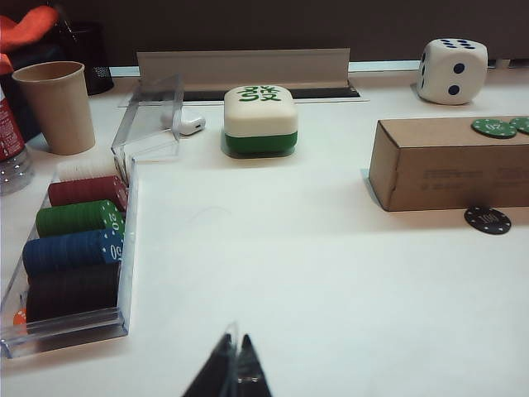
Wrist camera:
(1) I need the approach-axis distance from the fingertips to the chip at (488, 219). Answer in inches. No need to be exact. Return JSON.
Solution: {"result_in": 9}
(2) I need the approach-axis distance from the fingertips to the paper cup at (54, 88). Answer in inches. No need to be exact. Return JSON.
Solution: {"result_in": 14}
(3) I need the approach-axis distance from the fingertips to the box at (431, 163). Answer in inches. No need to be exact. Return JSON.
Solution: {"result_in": 10}
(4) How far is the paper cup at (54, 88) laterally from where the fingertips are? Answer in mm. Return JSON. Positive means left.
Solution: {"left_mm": 227}
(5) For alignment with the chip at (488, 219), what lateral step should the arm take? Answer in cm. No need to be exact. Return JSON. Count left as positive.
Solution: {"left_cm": -20}
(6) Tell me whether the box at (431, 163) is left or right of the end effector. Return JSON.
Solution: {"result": "right"}
